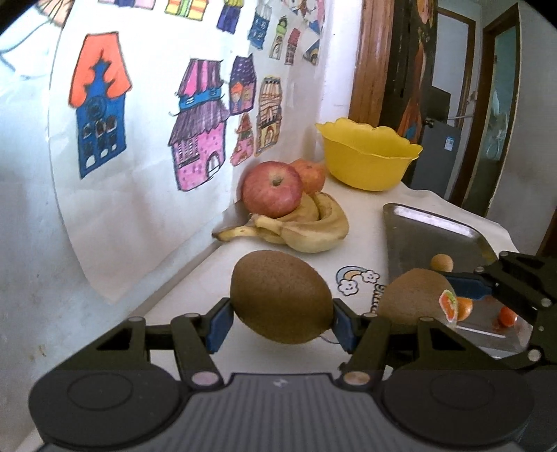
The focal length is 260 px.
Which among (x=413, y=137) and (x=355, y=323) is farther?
(x=413, y=137)

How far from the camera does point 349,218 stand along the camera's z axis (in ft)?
1.208

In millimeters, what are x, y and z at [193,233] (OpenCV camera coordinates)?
(-77, -8, 221)

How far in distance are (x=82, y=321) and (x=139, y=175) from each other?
104 millimetres

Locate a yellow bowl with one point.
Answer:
(369, 153)

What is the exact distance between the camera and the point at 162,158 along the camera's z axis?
0.163 metres

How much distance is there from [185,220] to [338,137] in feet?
1.459

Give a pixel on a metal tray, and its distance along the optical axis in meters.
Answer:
(428, 236), 0.353 meters

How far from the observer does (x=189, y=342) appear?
0.255ft

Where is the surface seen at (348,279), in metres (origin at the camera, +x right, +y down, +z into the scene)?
(0.068, 0.037, 0.253)

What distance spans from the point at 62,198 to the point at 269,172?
8.71 inches

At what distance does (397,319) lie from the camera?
0.431 ft

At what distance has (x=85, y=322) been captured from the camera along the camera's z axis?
129 millimetres

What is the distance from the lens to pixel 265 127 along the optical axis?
302 mm

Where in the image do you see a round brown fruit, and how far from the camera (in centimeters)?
[442,263], 25.7 centimeters

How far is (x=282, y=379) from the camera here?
5.8cm

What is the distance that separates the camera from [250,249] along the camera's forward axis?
0.888ft

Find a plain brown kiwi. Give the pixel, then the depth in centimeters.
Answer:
(279, 296), 12.6 centimeters

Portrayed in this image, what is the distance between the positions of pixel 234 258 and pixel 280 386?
0.676 ft

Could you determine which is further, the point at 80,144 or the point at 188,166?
the point at 188,166

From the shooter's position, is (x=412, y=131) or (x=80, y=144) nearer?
(x=80, y=144)
